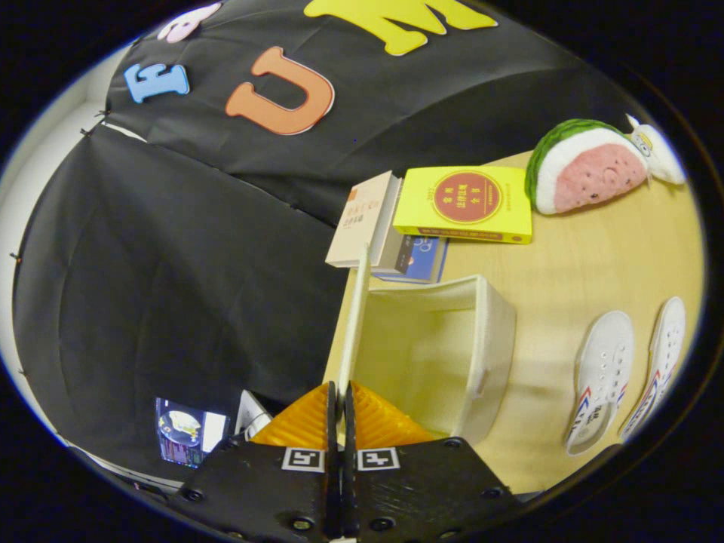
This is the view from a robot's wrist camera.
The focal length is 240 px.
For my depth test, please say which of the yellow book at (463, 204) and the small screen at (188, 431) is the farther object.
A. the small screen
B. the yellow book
A
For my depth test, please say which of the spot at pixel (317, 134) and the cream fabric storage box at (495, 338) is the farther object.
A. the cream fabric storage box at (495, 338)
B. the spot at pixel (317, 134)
B
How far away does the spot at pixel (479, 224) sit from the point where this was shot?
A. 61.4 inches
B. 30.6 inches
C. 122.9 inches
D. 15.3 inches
D
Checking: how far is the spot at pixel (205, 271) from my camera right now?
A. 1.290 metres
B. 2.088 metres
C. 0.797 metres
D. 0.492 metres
C
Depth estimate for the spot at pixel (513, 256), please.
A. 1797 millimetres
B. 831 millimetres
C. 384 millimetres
C
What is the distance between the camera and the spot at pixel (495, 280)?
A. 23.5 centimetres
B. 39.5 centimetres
B
